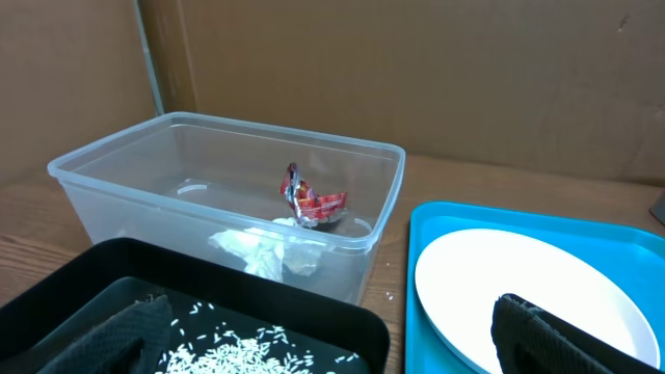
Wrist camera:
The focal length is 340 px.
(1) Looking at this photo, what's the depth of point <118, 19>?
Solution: 610 millimeters
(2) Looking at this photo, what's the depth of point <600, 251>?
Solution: 386 millimeters
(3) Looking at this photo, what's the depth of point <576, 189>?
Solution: 518 millimeters
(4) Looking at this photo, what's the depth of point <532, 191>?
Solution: 507 millimeters
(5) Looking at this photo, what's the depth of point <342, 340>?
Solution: 265 millimeters
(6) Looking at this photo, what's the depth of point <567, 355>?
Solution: 67 millimeters
